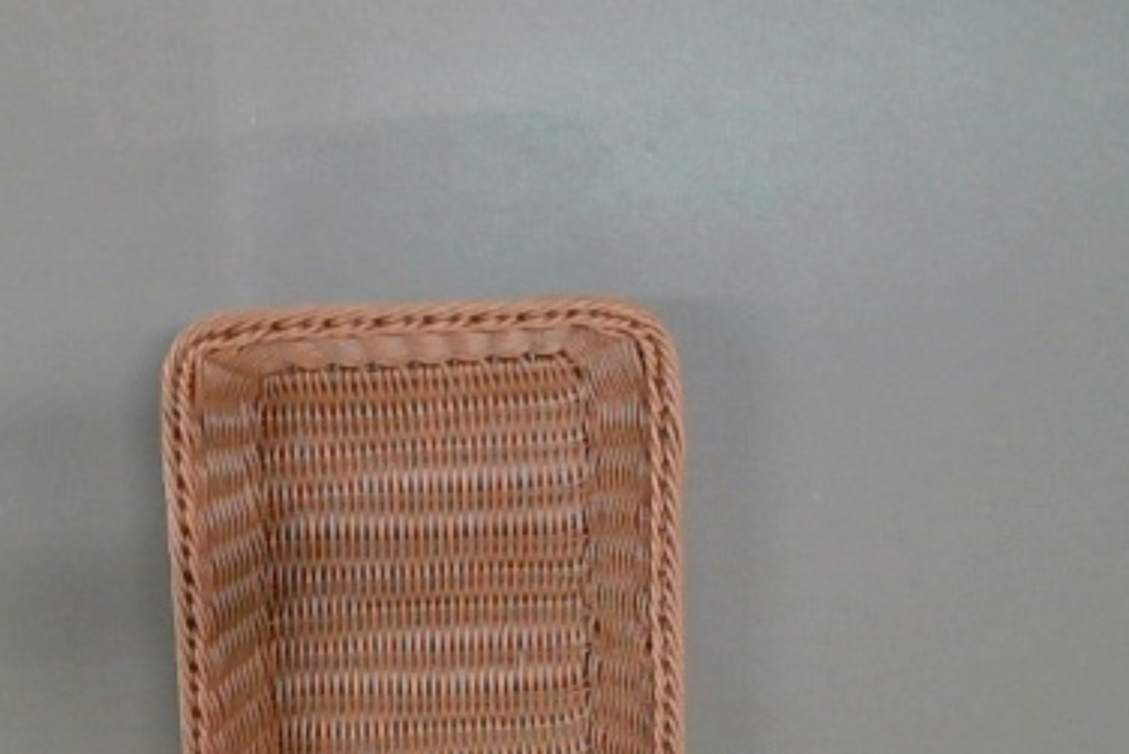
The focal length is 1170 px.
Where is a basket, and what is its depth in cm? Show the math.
Location: (424, 497)
Edges: (178, 651), (679, 637)
Span in pixels = sqrt((679 - 178)^2 + (651 - 637)^2) = 501 px
Real span ≈ 24.0 cm
Depth = focal length * real span / span in pixels = 1170 * 24.0 / 501 = 56.0 cm
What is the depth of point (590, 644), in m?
0.609
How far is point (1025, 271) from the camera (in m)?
0.597
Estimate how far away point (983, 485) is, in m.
0.609
